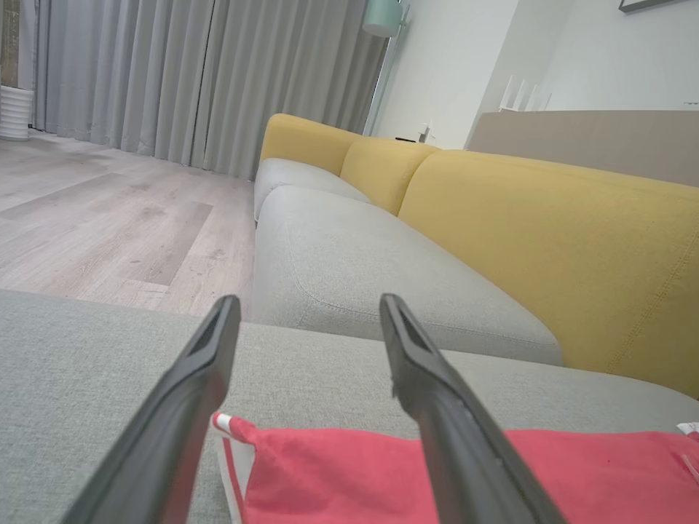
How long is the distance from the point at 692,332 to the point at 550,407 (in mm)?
520

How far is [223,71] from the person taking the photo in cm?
309.0

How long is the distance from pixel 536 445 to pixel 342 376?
0.15 metres

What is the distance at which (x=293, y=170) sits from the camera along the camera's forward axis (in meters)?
2.01

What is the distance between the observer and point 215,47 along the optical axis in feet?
9.88

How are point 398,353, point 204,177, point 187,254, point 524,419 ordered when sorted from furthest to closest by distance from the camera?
point 204,177
point 187,254
point 524,419
point 398,353

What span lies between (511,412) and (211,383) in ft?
1.09

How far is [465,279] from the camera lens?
0.84m

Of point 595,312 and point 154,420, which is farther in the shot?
point 595,312

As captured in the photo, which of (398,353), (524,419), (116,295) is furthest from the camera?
(116,295)

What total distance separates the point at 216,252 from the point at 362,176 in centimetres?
110.1

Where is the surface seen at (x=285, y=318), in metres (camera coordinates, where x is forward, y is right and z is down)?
(0.572, -0.105, 0.093)

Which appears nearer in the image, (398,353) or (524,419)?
(398,353)

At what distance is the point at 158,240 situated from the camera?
4.592 feet

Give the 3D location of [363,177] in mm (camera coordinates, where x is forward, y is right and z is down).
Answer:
(2194, 79, -506)

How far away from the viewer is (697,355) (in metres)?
0.70

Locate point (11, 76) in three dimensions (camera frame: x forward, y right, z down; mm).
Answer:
(2174, -2340, -1305)

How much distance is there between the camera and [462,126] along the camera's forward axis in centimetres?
192.5

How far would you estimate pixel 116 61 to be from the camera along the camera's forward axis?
2836 millimetres

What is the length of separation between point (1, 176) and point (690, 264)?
2.50 m

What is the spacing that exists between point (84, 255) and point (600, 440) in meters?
1.37

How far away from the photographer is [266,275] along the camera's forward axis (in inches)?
30.36
